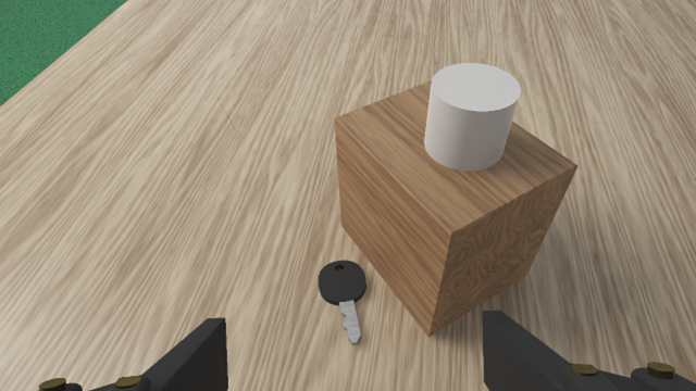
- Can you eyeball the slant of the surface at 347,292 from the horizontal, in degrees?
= 0
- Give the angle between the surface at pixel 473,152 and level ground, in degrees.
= 90
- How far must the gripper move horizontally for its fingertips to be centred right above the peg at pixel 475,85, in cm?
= 7.5
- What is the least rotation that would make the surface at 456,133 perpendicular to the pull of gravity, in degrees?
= 90
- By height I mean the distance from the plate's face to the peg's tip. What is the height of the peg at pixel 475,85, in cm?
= 2.5
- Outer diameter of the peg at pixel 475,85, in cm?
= 2.8
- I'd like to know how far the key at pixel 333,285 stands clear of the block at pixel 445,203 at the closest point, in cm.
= 0.6
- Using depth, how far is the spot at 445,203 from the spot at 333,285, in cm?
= 7.6
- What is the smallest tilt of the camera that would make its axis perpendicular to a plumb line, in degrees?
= 47
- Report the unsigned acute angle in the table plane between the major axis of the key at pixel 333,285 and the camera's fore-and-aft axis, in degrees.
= 8
